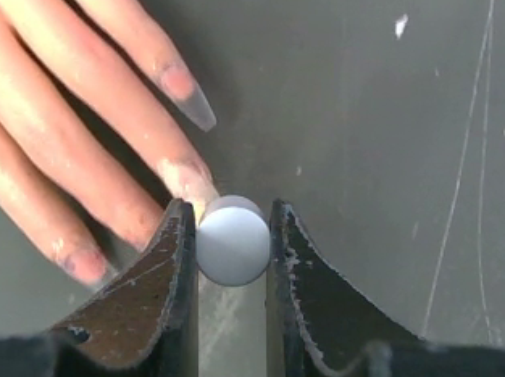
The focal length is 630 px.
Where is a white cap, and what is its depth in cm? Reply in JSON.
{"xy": [233, 242], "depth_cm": 12.2}
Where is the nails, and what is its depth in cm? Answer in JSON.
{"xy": [197, 110], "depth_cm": 17.3}
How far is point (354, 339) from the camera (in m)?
0.076
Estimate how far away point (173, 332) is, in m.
0.078
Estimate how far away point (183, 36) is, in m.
0.198
